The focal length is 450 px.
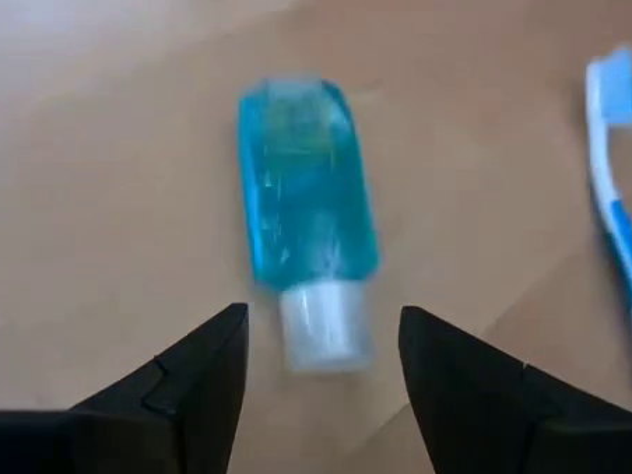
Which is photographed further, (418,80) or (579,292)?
(418,80)

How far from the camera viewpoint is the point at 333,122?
0.141 metres

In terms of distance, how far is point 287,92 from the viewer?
0.473 feet

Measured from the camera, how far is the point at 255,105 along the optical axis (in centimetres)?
14.2

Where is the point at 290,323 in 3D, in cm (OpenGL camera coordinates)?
(-0.7, -2.3, -11.9)

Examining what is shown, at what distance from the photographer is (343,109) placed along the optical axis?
145mm

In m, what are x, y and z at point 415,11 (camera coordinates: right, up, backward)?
(0.043, 0.097, -0.200)

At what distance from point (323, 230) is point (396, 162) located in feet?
0.172

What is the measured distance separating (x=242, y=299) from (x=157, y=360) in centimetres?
5.7

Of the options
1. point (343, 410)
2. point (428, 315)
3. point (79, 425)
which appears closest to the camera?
point (79, 425)

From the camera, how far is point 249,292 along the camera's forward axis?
0.426ft

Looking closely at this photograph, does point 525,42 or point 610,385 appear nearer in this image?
point 610,385

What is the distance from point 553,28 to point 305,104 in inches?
5.64

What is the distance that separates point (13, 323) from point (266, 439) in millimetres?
73

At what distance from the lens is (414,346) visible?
97 millimetres

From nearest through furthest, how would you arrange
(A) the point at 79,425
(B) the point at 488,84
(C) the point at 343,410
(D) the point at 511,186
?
(A) the point at 79,425, (C) the point at 343,410, (D) the point at 511,186, (B) the point at 488,84

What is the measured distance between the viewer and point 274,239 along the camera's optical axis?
12.4cm

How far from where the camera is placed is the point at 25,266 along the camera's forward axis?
0.118 metres

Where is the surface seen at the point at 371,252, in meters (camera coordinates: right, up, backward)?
(0.015, -0.004, -0.128)

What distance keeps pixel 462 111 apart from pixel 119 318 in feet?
0.472

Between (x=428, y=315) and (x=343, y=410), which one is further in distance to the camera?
(x=343, y=410)

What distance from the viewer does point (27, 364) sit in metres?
0.109

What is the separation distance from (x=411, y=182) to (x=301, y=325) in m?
0.071
